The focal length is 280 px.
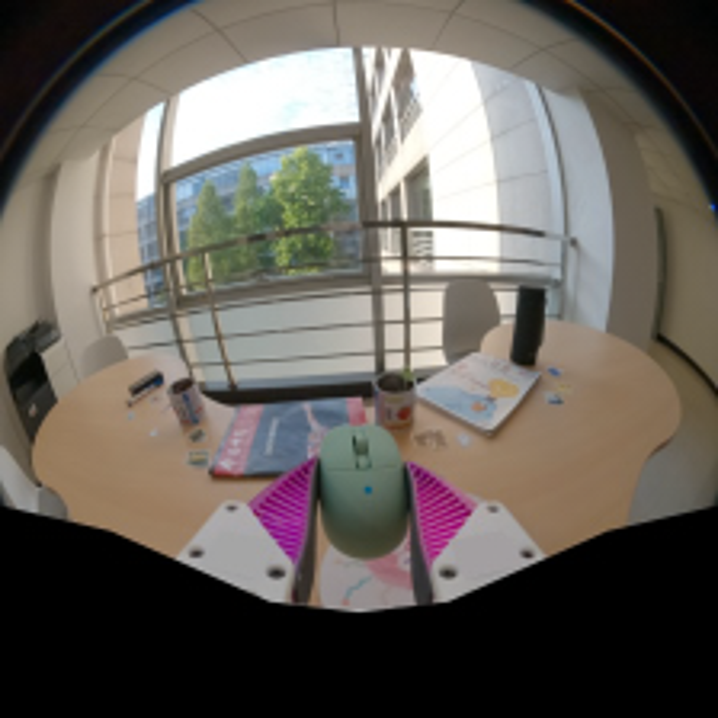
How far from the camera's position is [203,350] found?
6.402 ft

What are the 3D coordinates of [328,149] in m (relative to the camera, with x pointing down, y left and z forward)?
(-1.370, 0.203, 1.450)

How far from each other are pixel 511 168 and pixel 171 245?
3164mm

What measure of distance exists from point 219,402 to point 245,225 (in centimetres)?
131.7

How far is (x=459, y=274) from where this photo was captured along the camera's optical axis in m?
1.79

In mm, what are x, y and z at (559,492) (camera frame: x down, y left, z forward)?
(200, -299, 300)

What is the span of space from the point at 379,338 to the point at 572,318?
1.58m

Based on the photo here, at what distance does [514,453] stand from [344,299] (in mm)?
1578

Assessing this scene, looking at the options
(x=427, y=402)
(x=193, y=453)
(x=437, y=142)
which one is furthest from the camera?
(x=437, y=142)

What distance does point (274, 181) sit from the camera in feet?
4.99

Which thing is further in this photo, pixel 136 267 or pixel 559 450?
pixel 136 267

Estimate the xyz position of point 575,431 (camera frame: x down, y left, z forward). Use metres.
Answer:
(0.141, -0.418, 0.407)

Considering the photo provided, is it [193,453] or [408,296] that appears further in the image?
[408,296]

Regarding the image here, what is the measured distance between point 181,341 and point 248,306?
2.293 feet

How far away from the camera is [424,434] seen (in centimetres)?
47.2

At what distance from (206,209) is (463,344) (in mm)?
1906

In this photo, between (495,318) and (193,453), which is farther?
(495,318)

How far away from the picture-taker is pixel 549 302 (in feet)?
6.21

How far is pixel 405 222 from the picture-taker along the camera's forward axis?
1533mm

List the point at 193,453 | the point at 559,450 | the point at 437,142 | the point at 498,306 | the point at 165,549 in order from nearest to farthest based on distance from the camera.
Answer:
the point at 165,549 < the point at 559,450 < the point at 193,453 < the point at 498,306 < the point at 437,142

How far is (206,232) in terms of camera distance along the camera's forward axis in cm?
163.5

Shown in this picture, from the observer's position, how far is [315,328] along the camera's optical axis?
1863 millimetres

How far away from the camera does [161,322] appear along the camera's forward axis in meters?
1.85
